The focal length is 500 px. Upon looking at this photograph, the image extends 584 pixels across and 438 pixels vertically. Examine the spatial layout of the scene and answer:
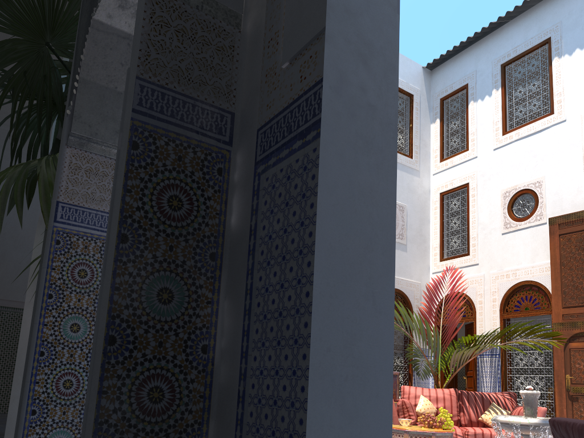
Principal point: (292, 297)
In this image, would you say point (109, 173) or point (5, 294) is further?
point (5, 294)

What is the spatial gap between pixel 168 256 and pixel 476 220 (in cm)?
576

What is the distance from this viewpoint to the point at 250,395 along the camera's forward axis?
1.05 meters

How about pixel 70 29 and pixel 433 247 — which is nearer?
pixel 70 29

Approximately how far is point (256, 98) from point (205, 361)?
2.22 ft

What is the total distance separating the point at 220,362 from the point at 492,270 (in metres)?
5.42

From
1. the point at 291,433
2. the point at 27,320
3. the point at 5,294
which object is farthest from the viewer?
the point at 5,294

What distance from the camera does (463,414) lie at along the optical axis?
4.76 m

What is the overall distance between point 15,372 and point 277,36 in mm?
3593

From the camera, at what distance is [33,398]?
195cm

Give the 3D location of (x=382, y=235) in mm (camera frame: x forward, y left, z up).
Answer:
(738, -134, 93)

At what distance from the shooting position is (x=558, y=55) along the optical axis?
5.65 metres

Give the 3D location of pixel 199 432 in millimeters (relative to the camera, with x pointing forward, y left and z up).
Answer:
(1178, 217, -316)

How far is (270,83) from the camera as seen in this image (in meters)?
1.19

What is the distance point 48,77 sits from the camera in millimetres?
3127

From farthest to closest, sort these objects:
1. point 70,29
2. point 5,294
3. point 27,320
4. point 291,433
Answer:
point 5,294 → point 27,320 → point 70,29 → point 291,433

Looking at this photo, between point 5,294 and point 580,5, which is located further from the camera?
point 5,294

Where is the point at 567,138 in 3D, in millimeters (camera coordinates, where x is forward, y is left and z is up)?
(5419, -2991, 1725)

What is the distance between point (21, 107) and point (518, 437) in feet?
11.4

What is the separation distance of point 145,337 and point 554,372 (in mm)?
4973

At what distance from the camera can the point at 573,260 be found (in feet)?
16.7

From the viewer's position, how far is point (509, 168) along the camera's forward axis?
5.98 meters

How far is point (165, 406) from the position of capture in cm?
114
